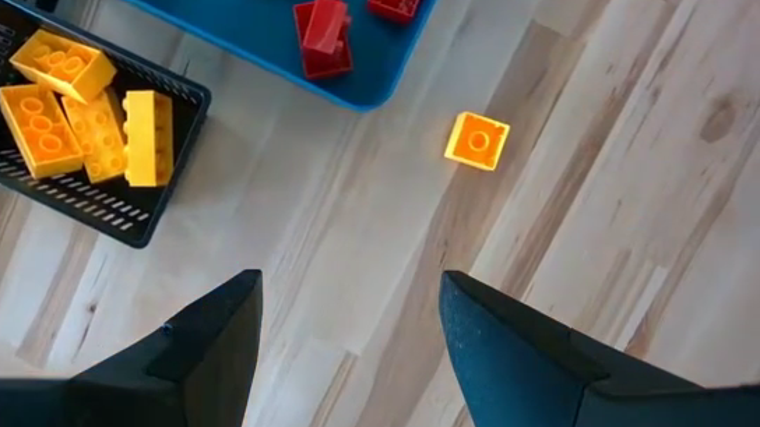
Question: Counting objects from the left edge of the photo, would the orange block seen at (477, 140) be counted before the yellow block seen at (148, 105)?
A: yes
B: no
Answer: B

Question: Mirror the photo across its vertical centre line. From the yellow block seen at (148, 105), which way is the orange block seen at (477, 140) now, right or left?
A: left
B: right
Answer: A

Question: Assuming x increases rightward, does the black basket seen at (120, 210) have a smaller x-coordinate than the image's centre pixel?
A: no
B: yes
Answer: B

